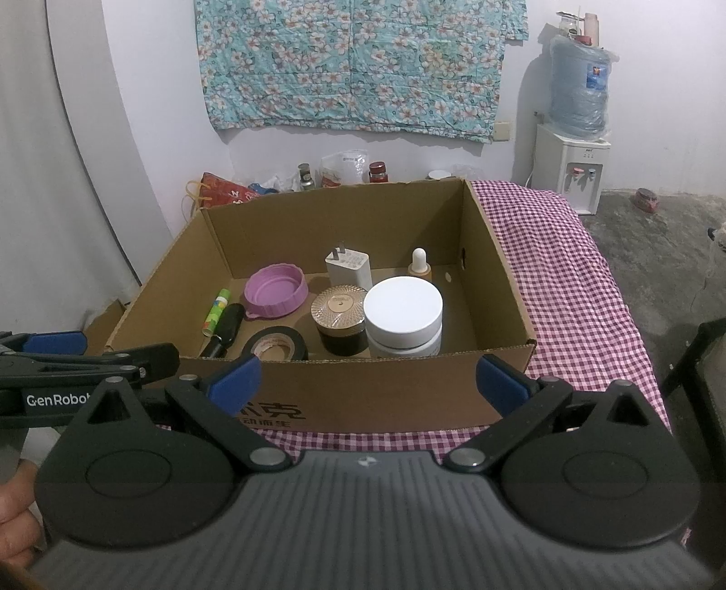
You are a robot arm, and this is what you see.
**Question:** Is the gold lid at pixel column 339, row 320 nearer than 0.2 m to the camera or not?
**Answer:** No.

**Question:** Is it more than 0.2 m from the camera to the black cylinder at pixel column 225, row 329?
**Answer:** Yes.

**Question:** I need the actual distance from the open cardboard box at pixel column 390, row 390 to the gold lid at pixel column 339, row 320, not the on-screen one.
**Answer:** Roughly 0.084 m in a straight line.

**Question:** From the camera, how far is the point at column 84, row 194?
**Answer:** It's 0.884 m away.

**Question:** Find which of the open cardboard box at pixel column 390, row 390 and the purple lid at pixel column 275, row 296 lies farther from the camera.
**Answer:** The purple lid is the more distant one.

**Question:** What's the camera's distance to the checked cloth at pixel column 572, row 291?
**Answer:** Around 0.341 m.

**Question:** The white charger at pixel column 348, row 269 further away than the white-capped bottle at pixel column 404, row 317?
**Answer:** Yes.

